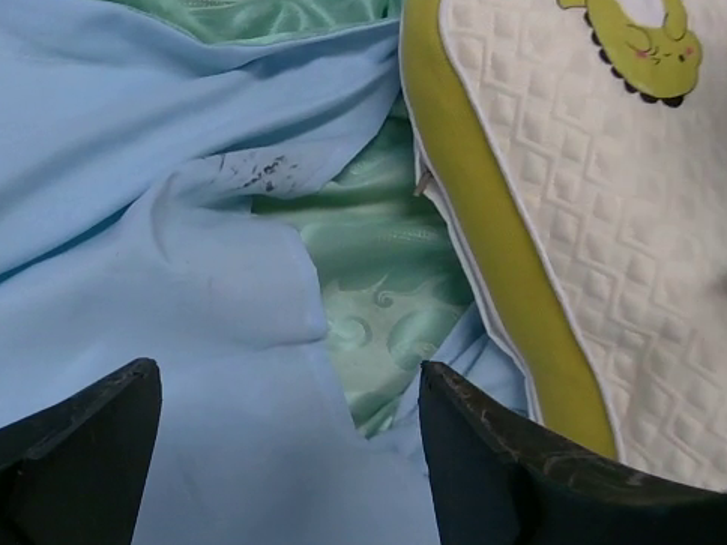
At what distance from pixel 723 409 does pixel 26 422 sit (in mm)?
236

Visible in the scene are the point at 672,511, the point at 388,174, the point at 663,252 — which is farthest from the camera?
the point at 388,174

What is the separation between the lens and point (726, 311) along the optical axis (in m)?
0.230

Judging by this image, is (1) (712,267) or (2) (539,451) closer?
(2) (539,451)

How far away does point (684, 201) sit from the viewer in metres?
0.229

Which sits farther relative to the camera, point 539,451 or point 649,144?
point 649,144

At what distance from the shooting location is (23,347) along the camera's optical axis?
22.4 centimetres

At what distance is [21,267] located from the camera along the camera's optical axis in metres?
0.232

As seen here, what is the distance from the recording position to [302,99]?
0.292m

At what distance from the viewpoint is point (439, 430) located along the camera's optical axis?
4.95 inches

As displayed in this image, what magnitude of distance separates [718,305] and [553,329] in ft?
0.191

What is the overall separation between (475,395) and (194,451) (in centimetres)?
15.6

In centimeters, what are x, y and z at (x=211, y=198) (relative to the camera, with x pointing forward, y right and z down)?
(26.5, -7.0, -3.3)

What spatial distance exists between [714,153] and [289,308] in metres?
0.178

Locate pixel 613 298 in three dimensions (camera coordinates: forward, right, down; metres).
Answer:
(0.228, 0.093, 0.010)

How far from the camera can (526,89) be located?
227 mm

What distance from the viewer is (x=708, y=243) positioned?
23.0cm
